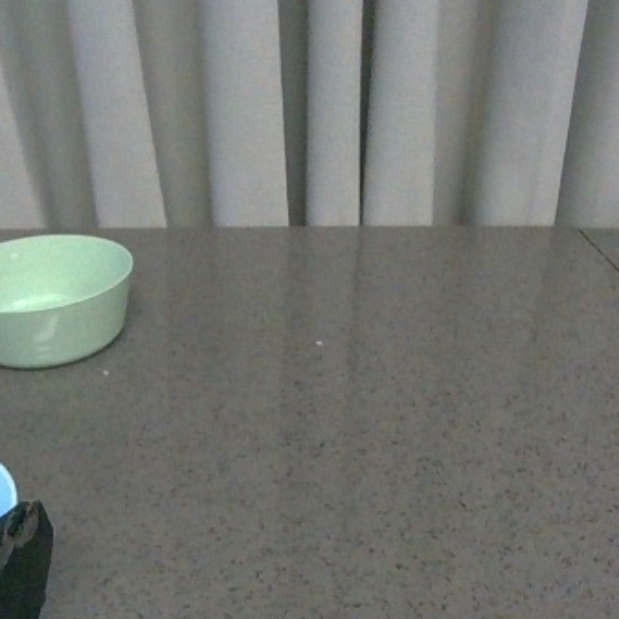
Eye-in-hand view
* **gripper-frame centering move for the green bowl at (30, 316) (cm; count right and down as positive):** [-14.1, 11.8]
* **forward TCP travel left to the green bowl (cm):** 28.8
